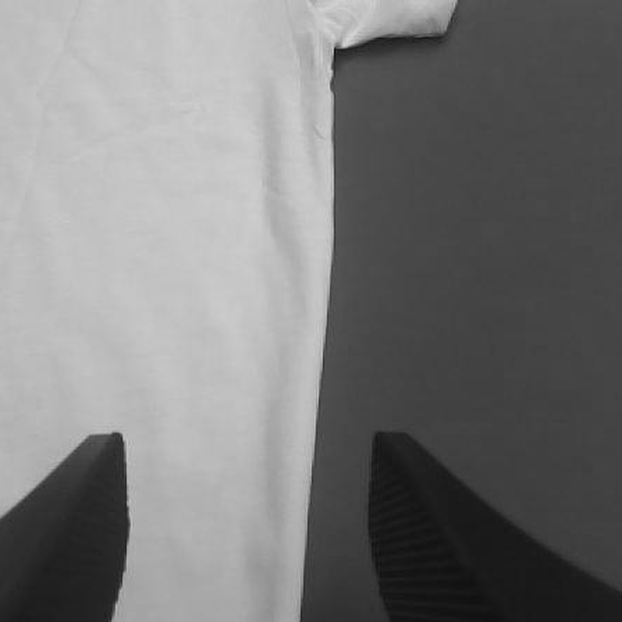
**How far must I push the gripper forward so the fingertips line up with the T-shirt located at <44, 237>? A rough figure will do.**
roughly 22 cm

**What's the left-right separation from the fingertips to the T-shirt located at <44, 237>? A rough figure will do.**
9 cm left

